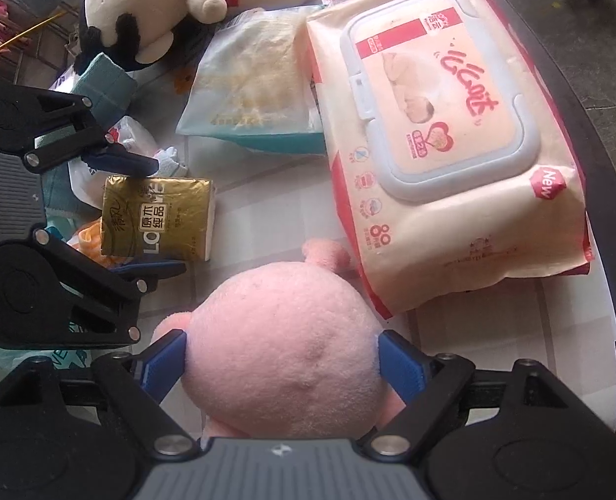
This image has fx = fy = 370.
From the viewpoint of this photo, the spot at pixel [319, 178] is 24.0 cm away.
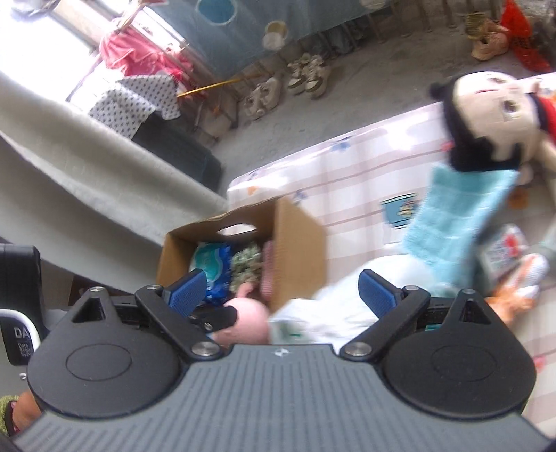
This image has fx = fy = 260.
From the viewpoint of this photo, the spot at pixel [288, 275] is 30.6 cm away.
